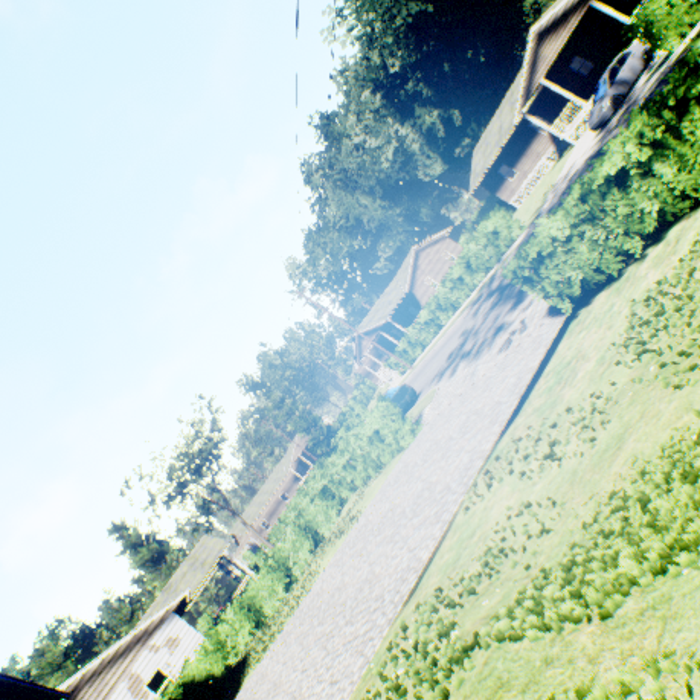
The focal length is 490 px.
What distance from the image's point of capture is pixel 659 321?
726 cm

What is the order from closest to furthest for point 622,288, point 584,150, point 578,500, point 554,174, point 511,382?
point 578,500
point 622,288
point 511,382
point 584,150
point 554,174

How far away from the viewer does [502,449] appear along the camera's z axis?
9.19 metres

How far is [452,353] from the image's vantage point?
2626cm

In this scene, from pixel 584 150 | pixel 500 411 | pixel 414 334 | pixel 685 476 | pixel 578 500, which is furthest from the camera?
pixel 414 334

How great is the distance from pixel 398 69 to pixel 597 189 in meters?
52.9

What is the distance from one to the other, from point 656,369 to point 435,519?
482 cm

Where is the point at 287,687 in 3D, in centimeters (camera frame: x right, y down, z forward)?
(-132, 691, 1036)

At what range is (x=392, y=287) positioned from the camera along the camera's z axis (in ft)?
187

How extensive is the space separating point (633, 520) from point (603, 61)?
4064 centimetres

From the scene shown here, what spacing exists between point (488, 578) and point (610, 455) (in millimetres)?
1896

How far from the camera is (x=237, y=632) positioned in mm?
24146

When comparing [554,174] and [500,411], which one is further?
[554,174]

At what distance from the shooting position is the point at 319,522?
2670cm

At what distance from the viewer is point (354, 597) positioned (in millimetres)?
10682

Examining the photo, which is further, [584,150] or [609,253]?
[584,150]

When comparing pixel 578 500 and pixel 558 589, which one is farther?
pixel 578 500

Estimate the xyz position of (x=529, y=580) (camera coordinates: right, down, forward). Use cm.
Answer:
(174, 224, 502)

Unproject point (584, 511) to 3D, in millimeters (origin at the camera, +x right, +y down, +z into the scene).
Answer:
(2359, 1618, 5198)

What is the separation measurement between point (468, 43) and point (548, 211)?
37048 mm

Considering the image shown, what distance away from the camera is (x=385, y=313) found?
51.3 metres

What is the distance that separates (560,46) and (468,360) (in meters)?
24.3

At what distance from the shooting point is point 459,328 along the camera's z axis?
29.9m
